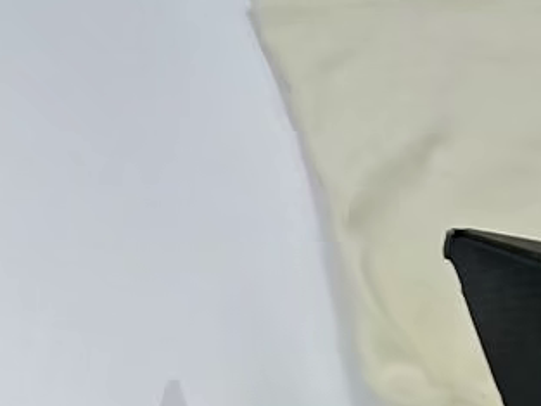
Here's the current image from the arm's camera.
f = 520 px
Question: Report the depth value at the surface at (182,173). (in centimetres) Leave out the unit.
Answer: 25

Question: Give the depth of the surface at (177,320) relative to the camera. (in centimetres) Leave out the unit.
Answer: 20

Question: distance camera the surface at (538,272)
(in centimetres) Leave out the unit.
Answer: 8

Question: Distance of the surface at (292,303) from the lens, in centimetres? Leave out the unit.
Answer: 21

